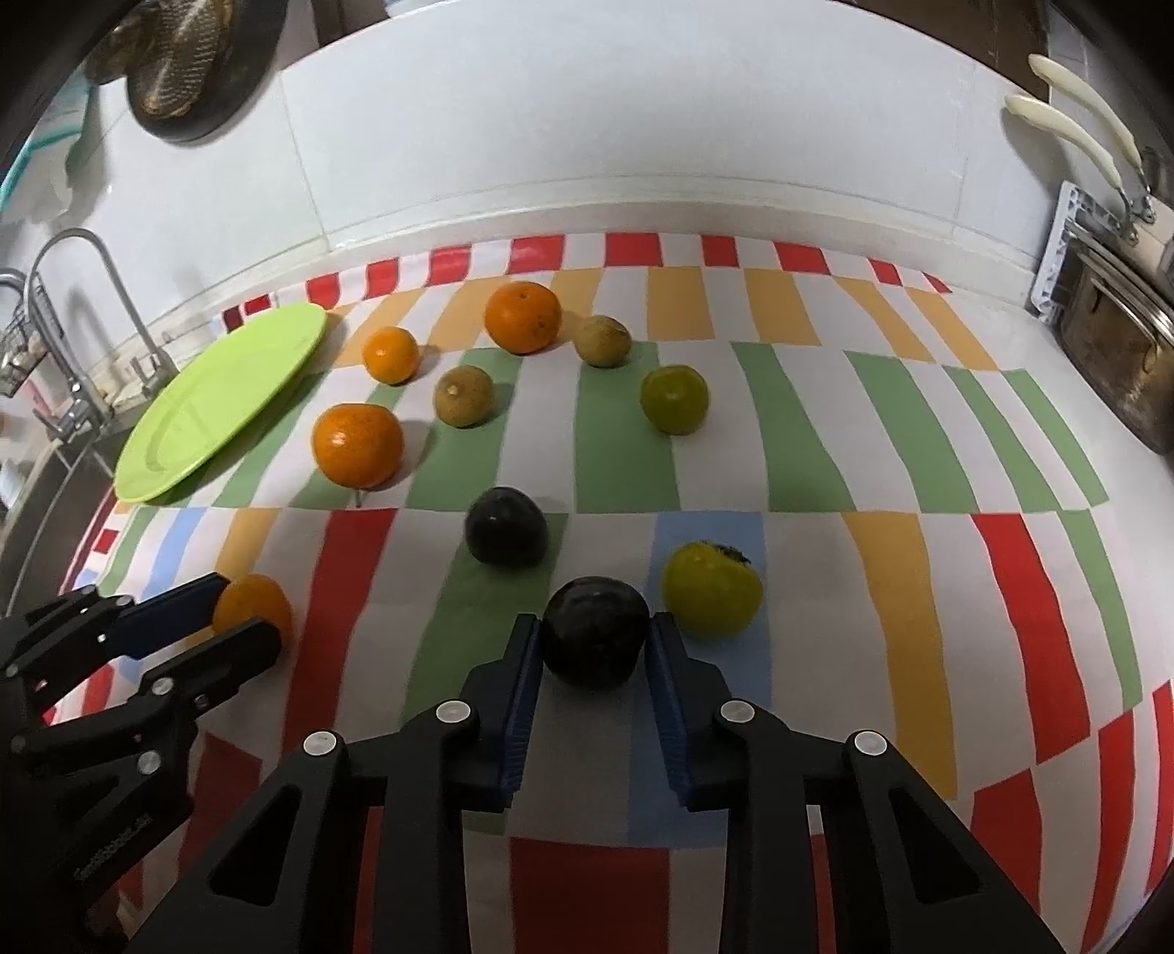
Width-wise, the dark round fruit at (x=596, y=621) comes in at 2.6 centimetres.
The green plate and the orange fruit at (x=523, y=312) differ in depth, and the closer of them is the orange fruit.
Checking the dark round fruit at (x=596, y=621) against the striped cloth, the one with less depth is the dark round fruit.
